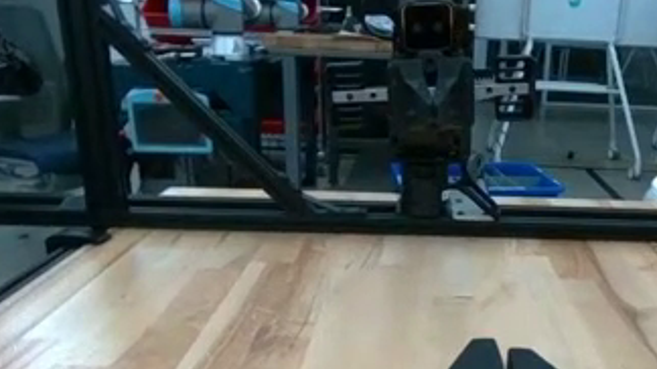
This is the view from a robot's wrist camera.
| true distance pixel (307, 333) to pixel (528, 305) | 19.3 cm |
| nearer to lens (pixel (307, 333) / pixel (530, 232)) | pixel (307, 333) |
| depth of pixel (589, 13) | 445.7 cm |
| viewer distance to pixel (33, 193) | 85.6 cm |
